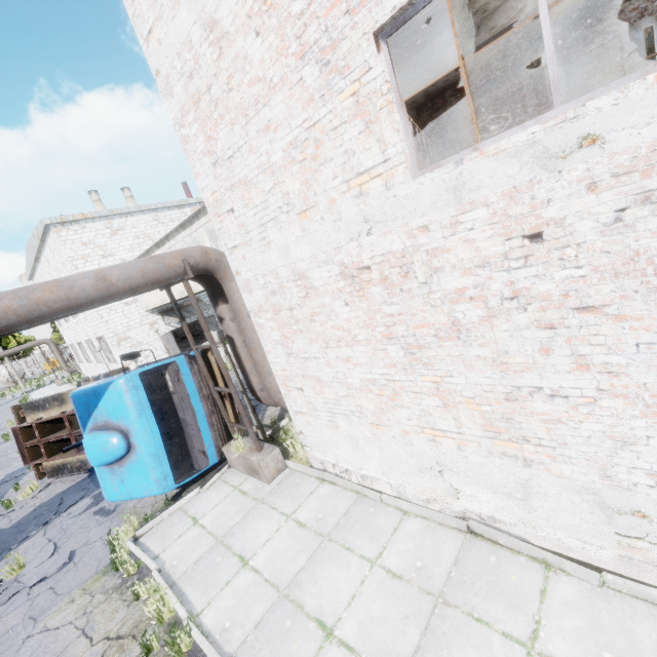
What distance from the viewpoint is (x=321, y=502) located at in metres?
6.28

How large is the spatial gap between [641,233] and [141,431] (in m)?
8.56

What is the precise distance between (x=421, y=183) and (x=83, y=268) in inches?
931

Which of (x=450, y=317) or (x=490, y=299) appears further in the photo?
(x=450, y=317)

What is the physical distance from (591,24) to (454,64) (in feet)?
10.6

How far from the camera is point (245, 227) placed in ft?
18.3

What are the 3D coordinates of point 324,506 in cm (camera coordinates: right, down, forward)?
(-7, 333, 615)

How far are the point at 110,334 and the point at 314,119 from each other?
881 inches

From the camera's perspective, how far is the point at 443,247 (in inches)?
140

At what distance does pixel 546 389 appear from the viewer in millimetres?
3432

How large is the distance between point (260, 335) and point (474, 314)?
13.9 ft

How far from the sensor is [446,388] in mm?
4234

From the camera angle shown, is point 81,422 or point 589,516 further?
point 81,422

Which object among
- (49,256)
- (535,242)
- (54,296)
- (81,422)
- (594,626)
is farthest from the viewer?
(49,256)

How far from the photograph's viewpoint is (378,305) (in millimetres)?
4418

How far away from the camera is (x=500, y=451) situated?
4078mm

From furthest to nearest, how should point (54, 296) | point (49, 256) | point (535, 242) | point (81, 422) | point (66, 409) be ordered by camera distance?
1. point (49, 256)
2. point (66, 409)
3. point (81, 422)
4. point (54, 296)
5. point (535, 242)

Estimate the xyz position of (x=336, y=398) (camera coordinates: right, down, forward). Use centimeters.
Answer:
(14, 125, 582)

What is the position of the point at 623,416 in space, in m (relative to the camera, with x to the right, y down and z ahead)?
(2.76, 0.82, 3.07)

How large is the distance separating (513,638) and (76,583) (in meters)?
7.65

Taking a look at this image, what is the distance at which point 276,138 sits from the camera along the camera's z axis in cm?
442

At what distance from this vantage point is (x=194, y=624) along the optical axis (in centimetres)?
480

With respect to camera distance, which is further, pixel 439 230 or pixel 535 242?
pixel 439 230
